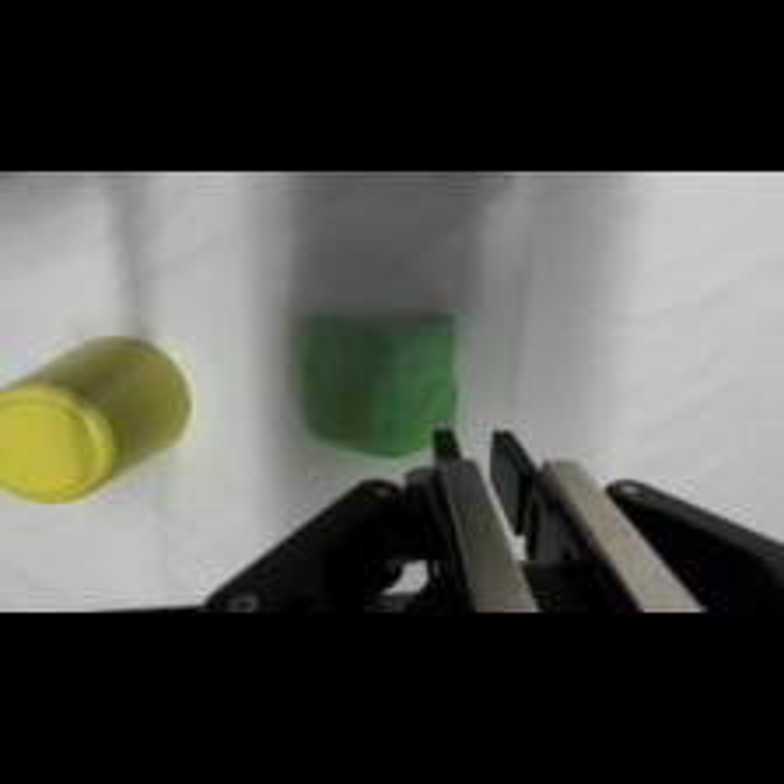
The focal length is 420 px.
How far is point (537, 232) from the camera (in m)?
0.27
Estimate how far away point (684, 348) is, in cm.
30.4
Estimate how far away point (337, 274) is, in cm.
26.1
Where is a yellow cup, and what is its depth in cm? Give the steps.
Position in the image: (106, 407)
Edge pixels: (56, 365), (115, 473)
Span in pixels = sqrt((115 - 56)**2 + (473 - 365)**2) = 123 px
Actual span ~ 5.8 cm
Depth = focal length * actual span / span in pixels = 420 * 5.8 / 123 = 19.8 cm
